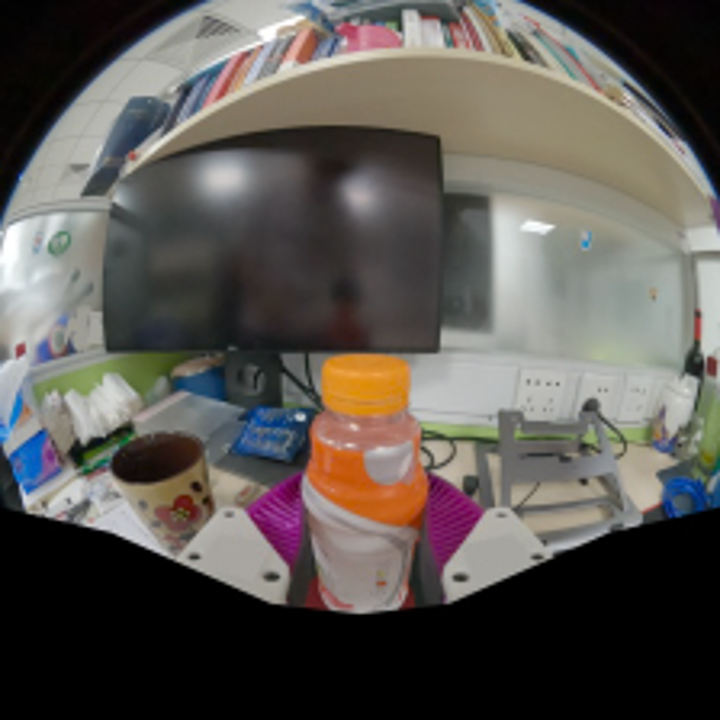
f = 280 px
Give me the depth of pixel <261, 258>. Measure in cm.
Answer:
33.0 centimeters
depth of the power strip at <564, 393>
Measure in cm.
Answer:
35.6 centimeters
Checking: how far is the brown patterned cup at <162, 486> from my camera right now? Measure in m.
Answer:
0.131 meters
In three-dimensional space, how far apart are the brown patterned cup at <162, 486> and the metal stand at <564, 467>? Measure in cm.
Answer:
39.6 centimeters
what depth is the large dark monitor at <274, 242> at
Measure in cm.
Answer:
32.6 centimeters
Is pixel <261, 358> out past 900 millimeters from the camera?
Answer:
no
